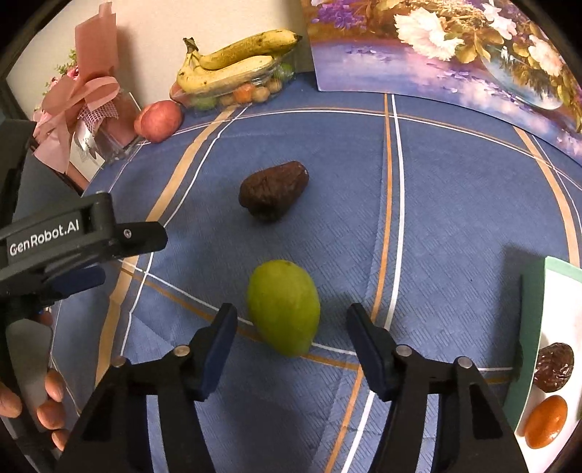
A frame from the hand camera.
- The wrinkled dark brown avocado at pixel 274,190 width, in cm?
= 3.5
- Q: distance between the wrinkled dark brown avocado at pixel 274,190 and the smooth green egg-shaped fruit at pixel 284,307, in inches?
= 3.1
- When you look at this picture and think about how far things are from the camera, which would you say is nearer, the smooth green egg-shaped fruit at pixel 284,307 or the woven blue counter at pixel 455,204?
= smooth green egg-shaped fruit
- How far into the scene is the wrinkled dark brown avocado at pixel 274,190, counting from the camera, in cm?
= 14.3
